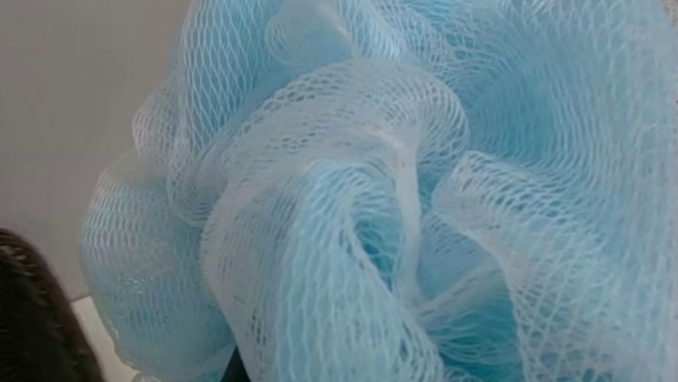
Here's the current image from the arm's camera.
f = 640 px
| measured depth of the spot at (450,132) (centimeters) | 11.6 |
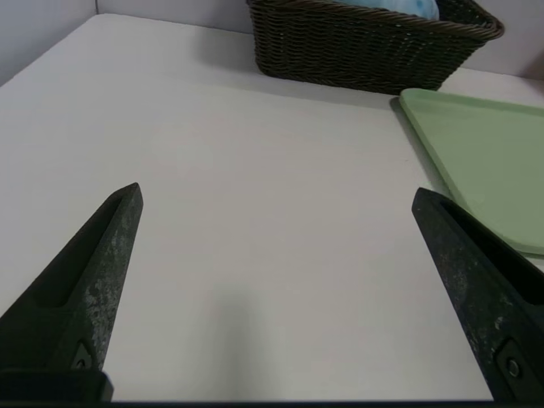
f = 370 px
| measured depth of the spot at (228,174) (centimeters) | 29.6 |
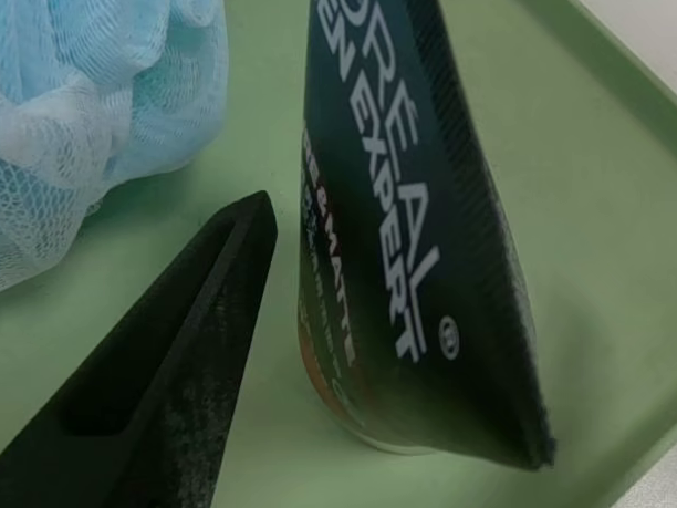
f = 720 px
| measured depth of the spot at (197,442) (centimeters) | 9.4 |
